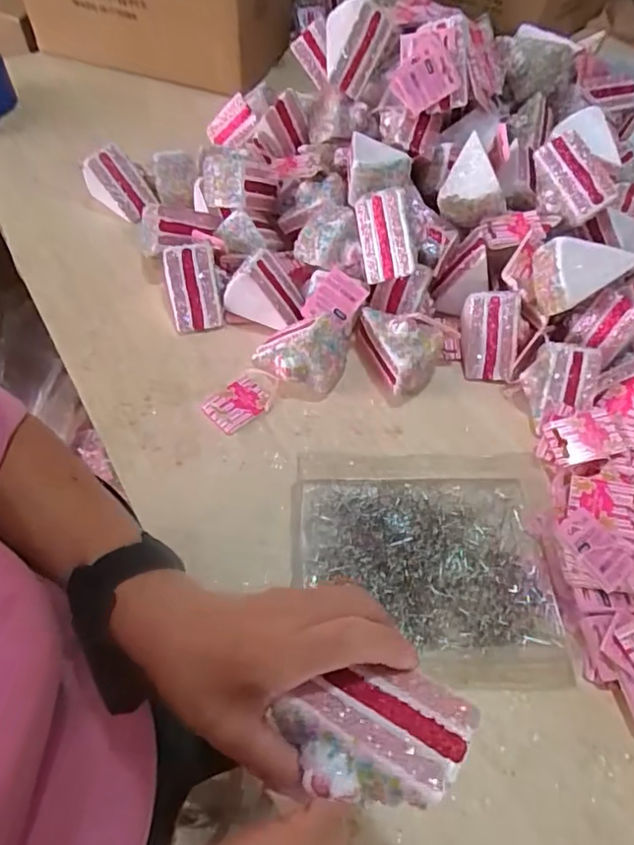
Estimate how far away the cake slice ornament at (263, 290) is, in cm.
61.1
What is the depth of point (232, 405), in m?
0.551
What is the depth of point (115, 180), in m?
0.682
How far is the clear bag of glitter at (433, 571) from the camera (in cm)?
46.7
